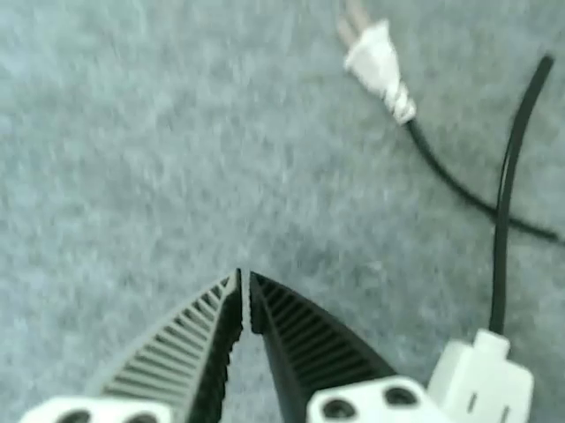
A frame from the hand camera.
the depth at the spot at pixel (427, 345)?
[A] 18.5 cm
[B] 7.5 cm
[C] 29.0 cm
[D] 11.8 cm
A
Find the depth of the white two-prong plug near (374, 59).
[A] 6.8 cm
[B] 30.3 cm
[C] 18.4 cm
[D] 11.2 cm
C
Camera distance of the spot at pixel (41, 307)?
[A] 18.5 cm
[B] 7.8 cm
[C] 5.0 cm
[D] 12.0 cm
A
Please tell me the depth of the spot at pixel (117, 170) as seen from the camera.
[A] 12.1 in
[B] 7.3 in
B
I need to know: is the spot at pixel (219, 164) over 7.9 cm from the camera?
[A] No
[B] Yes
B
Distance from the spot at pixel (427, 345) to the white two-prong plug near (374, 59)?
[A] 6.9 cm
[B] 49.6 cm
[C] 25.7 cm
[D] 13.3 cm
D
